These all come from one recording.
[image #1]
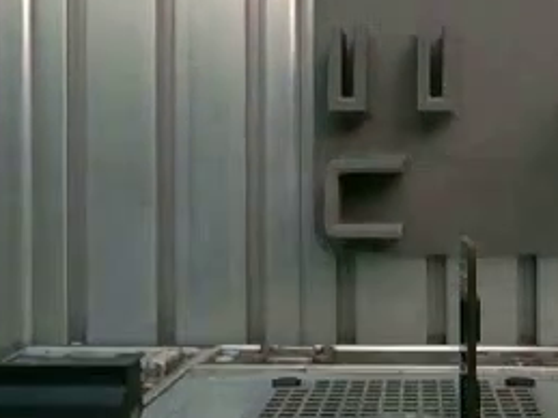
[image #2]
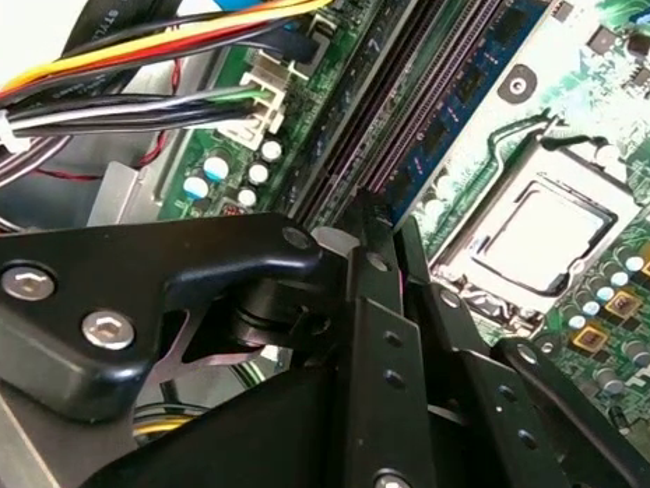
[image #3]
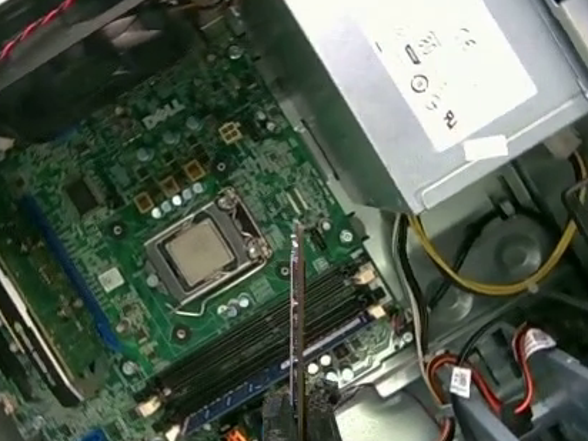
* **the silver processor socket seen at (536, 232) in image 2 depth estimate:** 19 cm
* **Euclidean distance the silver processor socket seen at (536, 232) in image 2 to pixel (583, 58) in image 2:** 6 cm
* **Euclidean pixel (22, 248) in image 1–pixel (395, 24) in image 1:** 19 cm
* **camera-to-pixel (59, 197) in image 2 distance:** 20 cm
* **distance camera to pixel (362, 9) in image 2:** 16 cm
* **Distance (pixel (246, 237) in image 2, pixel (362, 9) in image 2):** 8 cm
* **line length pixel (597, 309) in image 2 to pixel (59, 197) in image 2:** 20 cm
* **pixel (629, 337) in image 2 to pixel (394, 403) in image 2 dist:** 17 cm
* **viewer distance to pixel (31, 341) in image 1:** 40 cm
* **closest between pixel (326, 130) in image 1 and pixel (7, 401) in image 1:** pixel (7, 401) in image 1
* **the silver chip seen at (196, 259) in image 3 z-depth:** 34 cm
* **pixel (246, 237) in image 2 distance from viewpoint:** 11 cm
